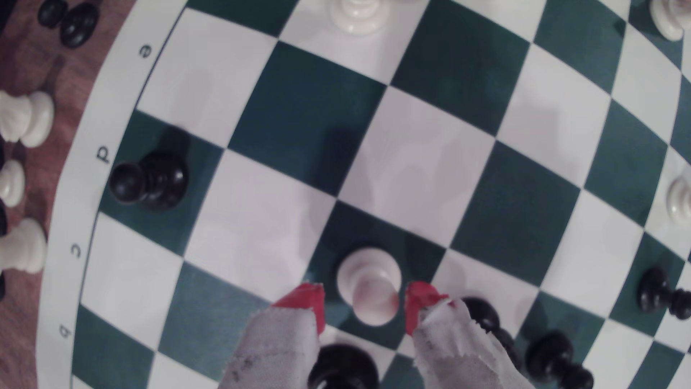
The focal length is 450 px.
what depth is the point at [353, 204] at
0.131 metres.
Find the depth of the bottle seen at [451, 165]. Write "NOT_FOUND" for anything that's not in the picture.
NOT_FOUND
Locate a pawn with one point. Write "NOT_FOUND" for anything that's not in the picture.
[370, 288]
